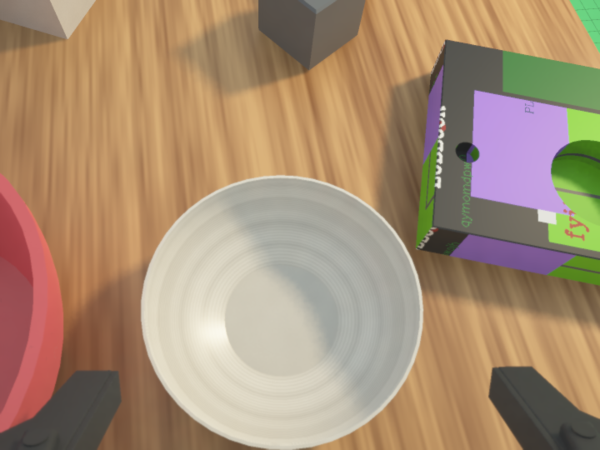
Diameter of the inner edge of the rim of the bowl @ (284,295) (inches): 3.6 inches
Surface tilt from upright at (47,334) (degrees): 3 deg
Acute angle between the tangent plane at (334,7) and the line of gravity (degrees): 1 deg
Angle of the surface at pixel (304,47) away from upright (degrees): 0 deg
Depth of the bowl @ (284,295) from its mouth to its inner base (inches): 1.1 inches
